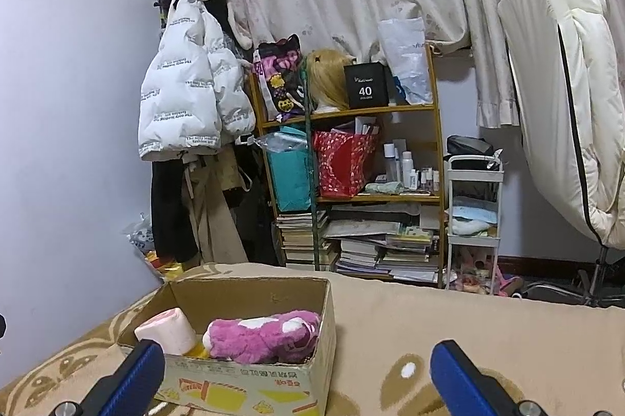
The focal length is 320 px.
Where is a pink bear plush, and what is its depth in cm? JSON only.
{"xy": [283, 337], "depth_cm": 27.9}
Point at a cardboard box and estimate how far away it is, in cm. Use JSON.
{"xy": [289, 393], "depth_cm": 30.2}
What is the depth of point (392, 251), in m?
1.226
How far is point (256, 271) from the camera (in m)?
0.735
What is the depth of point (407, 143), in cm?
119.9
